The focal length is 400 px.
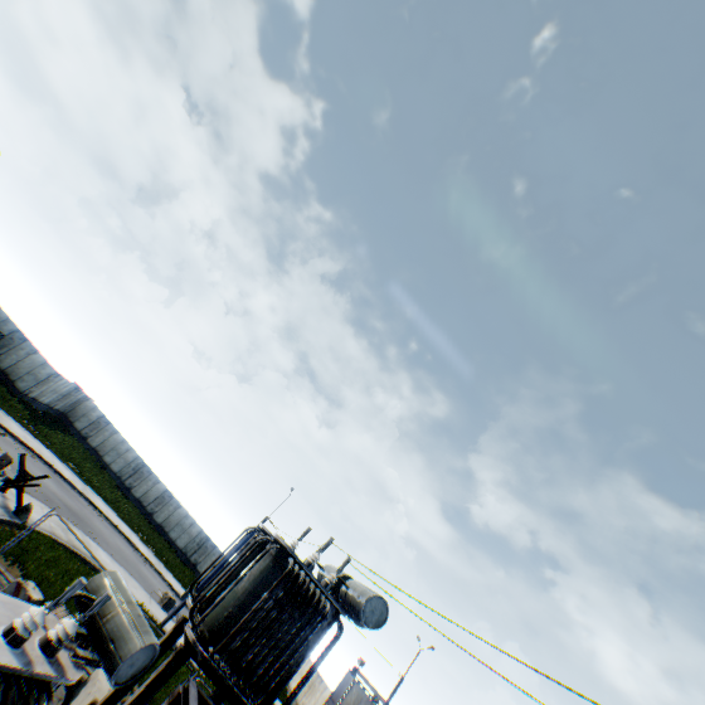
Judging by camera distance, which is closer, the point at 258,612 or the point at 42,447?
the point at 258,612

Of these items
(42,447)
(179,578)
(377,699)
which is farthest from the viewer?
(179,578)

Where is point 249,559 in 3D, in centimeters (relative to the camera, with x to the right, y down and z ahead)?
(-314, 629, 1253)

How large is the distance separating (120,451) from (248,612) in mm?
43233

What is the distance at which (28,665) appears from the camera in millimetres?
5730

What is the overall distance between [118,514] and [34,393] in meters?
12.8

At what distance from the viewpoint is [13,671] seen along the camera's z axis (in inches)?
217

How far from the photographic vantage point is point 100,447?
44916 millimetres

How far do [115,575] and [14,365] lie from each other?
35009 millimetres

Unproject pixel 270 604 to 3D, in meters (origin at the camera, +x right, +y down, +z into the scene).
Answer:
(-1.96, 5.94, 9.73)

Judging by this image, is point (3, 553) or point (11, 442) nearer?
point (3, 553)

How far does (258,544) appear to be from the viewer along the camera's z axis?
454 inches

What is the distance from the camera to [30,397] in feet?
116

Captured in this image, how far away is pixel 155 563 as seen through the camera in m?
33.2

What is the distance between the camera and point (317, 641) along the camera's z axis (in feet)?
34.7

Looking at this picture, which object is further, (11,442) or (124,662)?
(11,442)

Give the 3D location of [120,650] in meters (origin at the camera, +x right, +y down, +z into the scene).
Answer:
(-3.88, 4.95, 6.92)

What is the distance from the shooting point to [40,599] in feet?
40.5

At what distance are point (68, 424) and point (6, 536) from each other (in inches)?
1341

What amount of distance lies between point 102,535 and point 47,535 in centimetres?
946

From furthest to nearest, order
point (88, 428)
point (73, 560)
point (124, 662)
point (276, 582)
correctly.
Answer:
point (88, 428) → point (73, 560) → point (276, 582) → point (124, 662)

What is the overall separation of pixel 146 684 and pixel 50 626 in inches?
157

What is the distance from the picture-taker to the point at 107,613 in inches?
289
